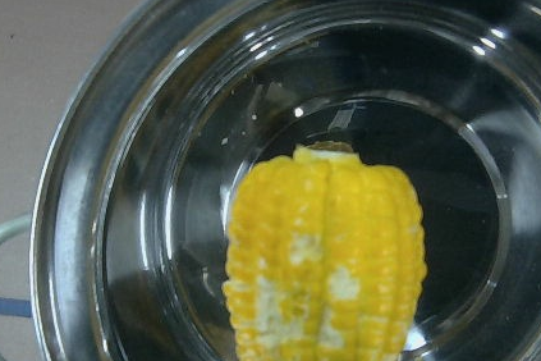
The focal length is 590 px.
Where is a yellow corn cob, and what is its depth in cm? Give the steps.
Position in the image: (325, 232)
Edge pixels: (232, 321), (404, 333)
Size in the image = √((404 − 232)² + (333 − 321)²) = 172 px
Actual size ≈ 4.1 cm
Depth = focal length × actual size ÷ size in the image = 590 × 4.1 ÷ 172 = 14.1 cm
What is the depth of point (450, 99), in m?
0.28
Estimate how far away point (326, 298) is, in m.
0.13
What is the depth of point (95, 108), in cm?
19.3
